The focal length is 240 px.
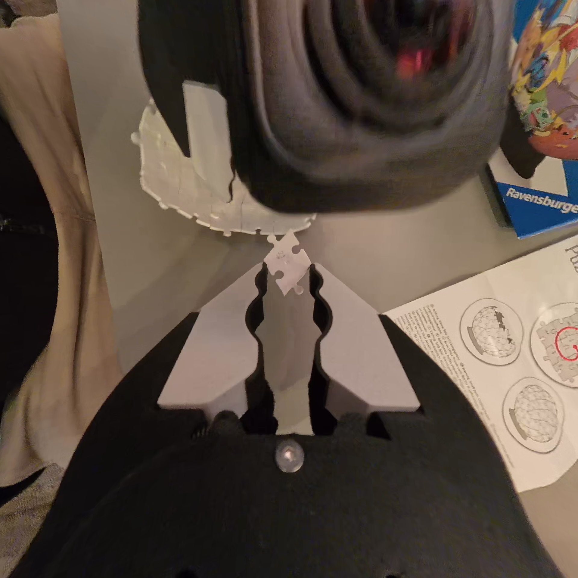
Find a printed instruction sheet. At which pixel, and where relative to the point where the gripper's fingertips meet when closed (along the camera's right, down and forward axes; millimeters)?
[500,359], offset (162, 69, 33)

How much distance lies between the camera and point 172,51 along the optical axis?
0.087 metres

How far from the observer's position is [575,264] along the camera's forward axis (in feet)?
0.631

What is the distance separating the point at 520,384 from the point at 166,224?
309 mm

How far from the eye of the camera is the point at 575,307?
18.9 cm

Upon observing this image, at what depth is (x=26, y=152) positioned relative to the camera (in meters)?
0.214

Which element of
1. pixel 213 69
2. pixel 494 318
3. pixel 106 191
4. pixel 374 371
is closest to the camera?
pixel 374 371

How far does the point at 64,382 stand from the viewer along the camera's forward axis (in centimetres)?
21.0

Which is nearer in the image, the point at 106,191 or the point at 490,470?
the point at 490,470

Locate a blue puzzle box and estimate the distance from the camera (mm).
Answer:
(547, 194), 163 mm

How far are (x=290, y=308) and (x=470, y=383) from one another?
0.489 ft

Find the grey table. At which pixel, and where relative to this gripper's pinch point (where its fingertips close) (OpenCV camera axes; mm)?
(375, 250), offset (71, -17, 48)

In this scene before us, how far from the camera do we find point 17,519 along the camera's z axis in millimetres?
837

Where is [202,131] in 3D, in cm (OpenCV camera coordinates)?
(-4.2, -7.6, 11.7)

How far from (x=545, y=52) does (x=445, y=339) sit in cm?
19.4

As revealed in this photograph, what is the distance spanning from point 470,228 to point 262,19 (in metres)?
0.226

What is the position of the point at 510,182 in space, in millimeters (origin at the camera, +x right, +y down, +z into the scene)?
(166, -80, 181)

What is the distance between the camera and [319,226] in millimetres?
205

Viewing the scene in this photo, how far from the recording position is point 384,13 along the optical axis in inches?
1.37

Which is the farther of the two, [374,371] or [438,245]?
[438,245]
